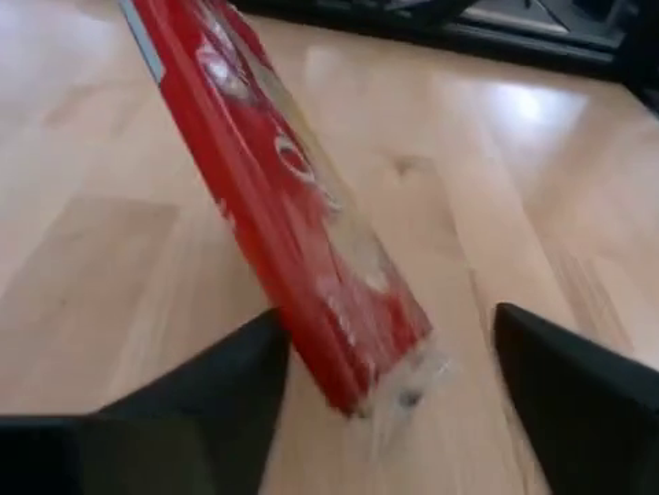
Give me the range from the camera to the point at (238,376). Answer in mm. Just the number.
73
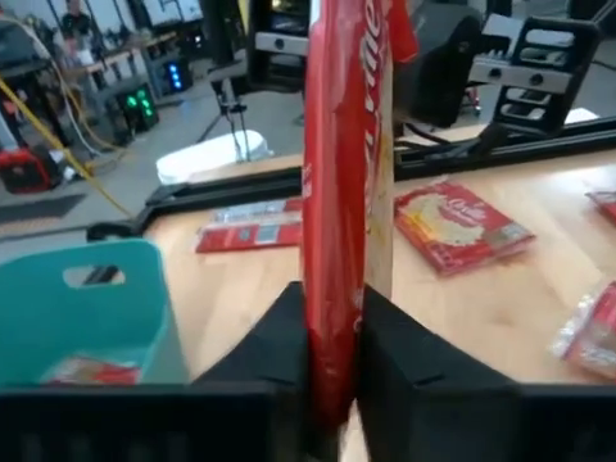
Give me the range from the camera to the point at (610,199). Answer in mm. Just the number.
460
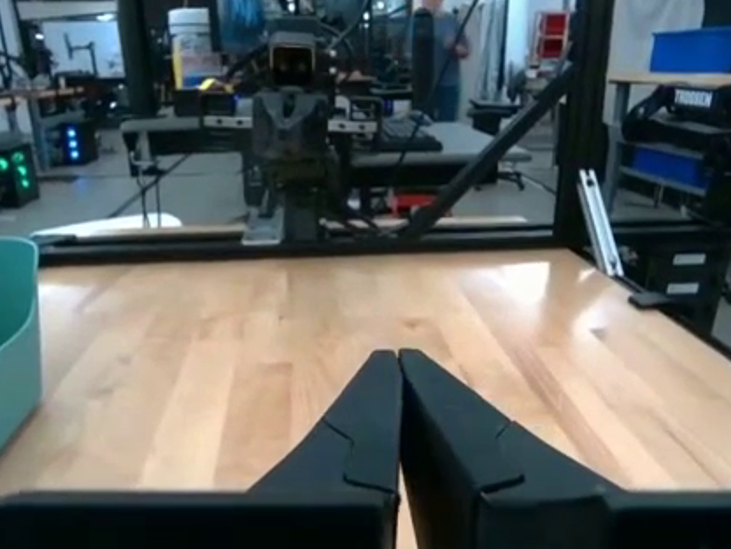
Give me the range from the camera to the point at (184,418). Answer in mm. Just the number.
413
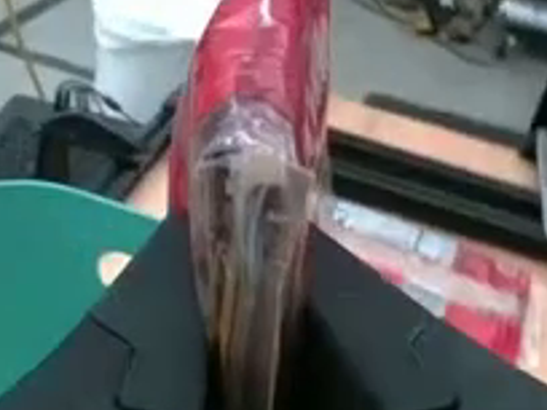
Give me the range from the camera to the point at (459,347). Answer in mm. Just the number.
74
